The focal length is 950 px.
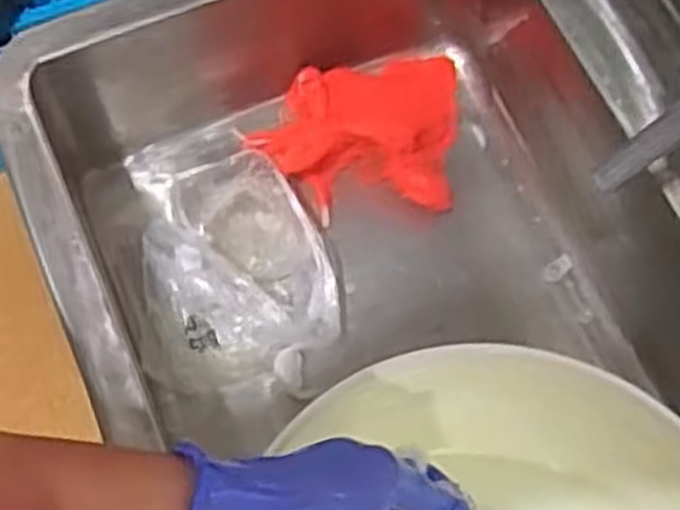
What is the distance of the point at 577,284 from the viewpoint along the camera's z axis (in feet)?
3.030

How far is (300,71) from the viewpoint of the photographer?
95.3 centimetres

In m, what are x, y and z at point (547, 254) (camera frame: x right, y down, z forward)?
(0.199, 0.001, 0.933)

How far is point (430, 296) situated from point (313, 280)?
0.367 ft

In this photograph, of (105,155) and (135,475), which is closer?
(135,475)

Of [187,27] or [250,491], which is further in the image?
[187,27]

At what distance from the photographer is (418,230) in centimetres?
93.7

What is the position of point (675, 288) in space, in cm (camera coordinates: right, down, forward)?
(30.7, 3.2, 89.2)

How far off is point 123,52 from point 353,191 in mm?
255

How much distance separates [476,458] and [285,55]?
44.5 centimetres

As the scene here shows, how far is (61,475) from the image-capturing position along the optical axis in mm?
408

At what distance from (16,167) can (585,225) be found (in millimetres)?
527

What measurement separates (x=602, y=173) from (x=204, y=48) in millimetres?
441

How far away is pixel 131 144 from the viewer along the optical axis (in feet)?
3.143

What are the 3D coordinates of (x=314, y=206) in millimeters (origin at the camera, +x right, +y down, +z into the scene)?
(-25, -47, 948)

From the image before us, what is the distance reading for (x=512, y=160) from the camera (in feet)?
3.223

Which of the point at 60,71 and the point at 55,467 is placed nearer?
the point at 55,467

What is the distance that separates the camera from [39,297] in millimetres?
1749

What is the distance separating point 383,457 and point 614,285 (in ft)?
1.715

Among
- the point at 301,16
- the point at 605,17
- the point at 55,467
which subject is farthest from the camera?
the point at 301,16

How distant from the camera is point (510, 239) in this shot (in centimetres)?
93.8

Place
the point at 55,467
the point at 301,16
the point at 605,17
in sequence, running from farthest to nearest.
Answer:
the point at 301,16
the point at 605,17
the point at 55,467

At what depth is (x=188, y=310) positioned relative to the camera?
0.846 meters
